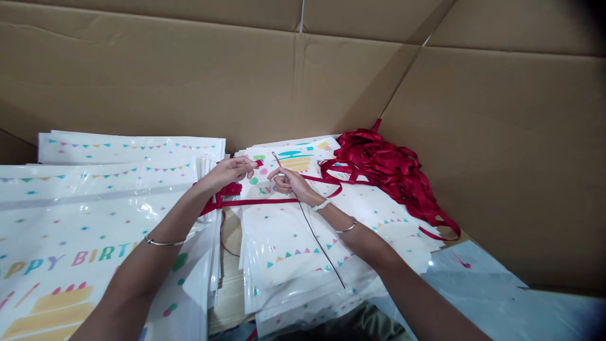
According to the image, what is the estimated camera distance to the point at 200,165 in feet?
1.30

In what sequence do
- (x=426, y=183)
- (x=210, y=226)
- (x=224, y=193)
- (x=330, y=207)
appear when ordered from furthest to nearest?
(x=426, y=183) → (x=224, y=193) → (x=210, y=226) → (x=330, y=207)

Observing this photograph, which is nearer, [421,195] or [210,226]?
[210,226]

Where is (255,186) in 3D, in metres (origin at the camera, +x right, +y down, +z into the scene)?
(-0.142, 0.063, 0.456)

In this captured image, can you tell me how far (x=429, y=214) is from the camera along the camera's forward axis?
410 mm

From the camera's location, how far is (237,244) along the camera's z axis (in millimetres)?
356

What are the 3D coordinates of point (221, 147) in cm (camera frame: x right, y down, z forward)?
(-24.6, -9.7, 45.5)

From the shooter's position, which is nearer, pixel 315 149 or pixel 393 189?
pixel 393 189

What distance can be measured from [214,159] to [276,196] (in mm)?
235

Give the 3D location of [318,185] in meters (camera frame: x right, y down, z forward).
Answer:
(0.056, 0.060, 0.477)

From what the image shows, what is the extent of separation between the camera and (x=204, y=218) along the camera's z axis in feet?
1.20

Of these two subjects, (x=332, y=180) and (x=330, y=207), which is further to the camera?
(x=332, y=180)

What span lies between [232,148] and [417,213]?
2.218 ft

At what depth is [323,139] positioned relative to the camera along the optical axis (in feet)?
2.09

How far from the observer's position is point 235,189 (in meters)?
0.43

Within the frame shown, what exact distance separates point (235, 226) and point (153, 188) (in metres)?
0.24

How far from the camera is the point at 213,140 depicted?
17.97 inches

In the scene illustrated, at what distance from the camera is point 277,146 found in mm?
604

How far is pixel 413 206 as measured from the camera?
437mm

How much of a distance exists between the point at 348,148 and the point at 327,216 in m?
0.37

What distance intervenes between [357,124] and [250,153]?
0.47 metres

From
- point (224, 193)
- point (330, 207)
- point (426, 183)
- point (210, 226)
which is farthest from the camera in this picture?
point (426, 183)

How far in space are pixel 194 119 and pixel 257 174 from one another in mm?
309
